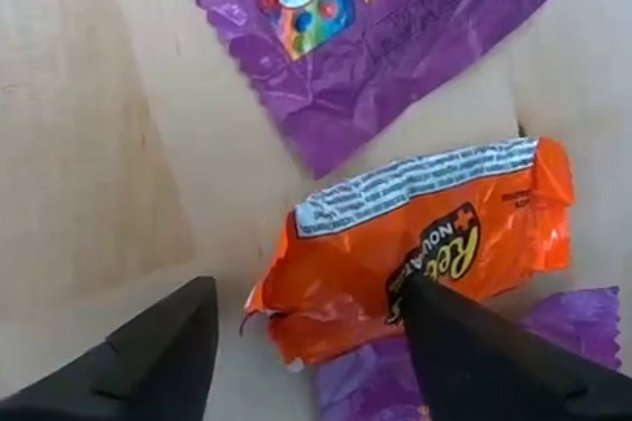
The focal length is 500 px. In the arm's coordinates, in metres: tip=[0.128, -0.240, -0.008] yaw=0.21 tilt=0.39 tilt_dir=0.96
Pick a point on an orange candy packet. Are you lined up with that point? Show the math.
Orange candy packet: pixel (423, 248)
Where the gripper would land: (317, 302)
Offset right in the image ≈ 0.022 m
Offset up in the image ≈ 0.012 m
Image right, in the arm's axes = (cos(yaw), sin(yaw)) = (cos(0.21), sin(0.21)) = (0.978, 0.208)
Image up, in the arm's axes = (-sin(yaw), cos(yaw)) = (-0.208, 0.978)
Move = offset right * image right + offset up * image up = 0.022 * (0.978, 0.208) + 0.012 * (-0.208, 0.978) = (0.019, 0.016) m
New position = tip + move = (0.128, -0.240) + (0.019, 0.016) = (0.147, -0.224) m
Distance to move = sqrt(0.019^2 + 0.016^2) = 0.025 m
Lined up (within 0.02 m)? 0.025 >= 0.02, so no
